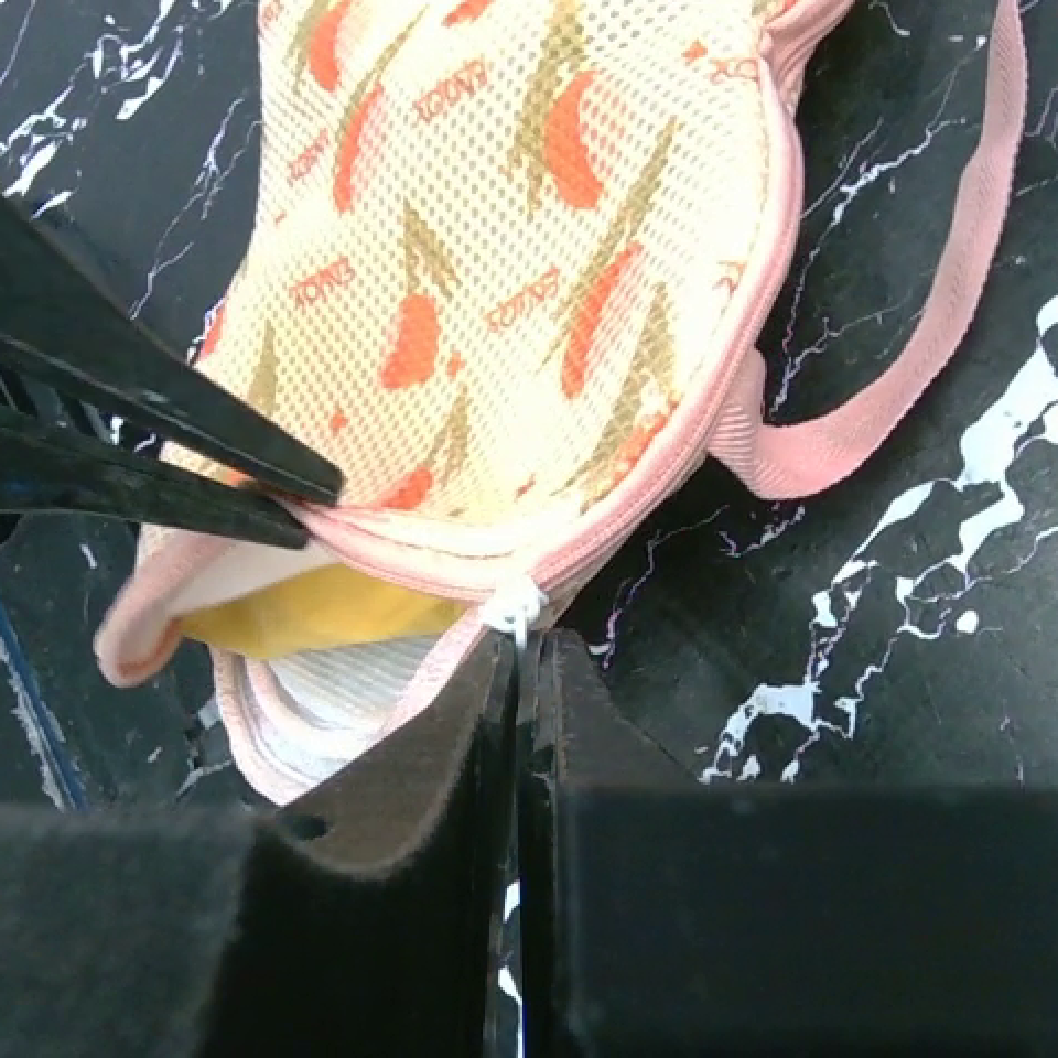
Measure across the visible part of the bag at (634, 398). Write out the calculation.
True span ≈ 14.3 cm
Edge pixels: (228, 292), (862, 458)
Apparent span = √((862 - 228)² + (458 - 292)²) = 655 px
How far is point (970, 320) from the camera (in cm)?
19.8
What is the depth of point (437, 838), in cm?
6.8
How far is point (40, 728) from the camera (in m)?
0.302
